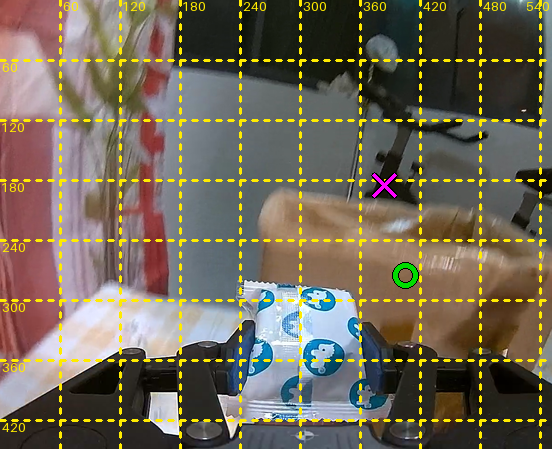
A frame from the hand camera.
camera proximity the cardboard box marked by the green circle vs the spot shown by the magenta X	The cardboard box marked by the green circle.
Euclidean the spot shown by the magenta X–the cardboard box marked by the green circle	1.20 m.
